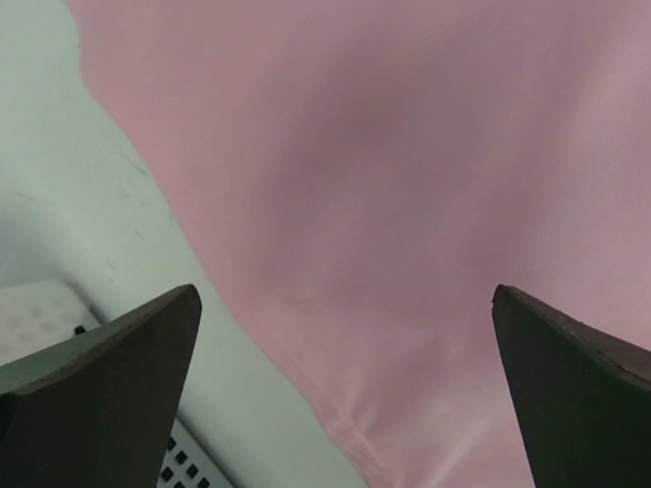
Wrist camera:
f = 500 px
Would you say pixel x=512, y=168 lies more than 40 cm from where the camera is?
no
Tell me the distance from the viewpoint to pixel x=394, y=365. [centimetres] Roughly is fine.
I'd say 22 cm.
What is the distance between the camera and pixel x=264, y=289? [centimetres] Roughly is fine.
Around 24 cm.
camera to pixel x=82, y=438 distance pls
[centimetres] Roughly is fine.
It's about 9 cm away.
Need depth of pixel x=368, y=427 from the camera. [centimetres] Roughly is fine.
Looks like 24 cm.
